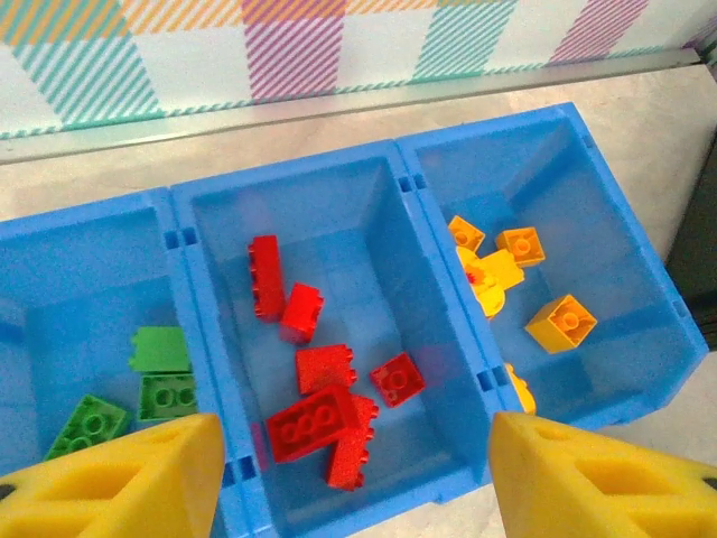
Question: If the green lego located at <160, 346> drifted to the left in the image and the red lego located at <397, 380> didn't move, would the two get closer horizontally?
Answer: no

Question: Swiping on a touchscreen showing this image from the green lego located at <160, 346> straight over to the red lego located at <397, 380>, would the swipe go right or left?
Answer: right

